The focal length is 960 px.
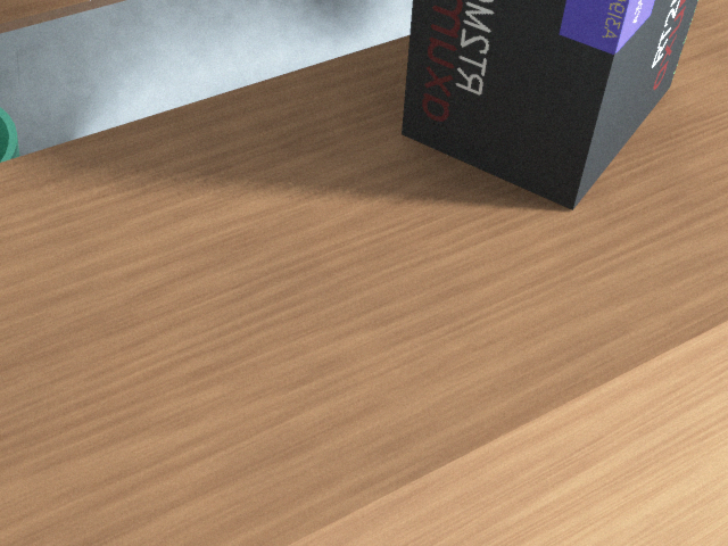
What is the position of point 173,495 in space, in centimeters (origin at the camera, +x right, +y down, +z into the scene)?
(-4.9, 5.7, 24.6)

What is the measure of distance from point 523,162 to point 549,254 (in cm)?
3.4

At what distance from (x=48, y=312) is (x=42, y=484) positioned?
0.195ft

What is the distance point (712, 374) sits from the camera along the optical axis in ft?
1.048

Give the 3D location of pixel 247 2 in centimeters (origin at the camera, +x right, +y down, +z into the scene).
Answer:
(-6.0, -13.9, 49.1)

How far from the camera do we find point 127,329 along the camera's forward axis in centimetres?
28.3

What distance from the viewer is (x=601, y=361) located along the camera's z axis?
28.1 centimetres

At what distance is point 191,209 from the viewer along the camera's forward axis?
1.047 ft

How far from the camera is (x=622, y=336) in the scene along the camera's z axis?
28.8cm

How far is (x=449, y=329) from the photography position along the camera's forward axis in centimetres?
28.7

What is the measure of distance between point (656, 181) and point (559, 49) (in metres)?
0.074

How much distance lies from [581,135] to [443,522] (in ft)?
0.416

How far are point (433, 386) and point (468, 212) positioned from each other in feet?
0.244

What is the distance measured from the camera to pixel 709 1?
0.422 metres

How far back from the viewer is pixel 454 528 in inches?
11.35

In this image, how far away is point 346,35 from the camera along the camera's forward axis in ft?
1.776

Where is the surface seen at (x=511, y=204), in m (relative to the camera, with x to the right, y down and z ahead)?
(0.050, -0.023, 0.327)
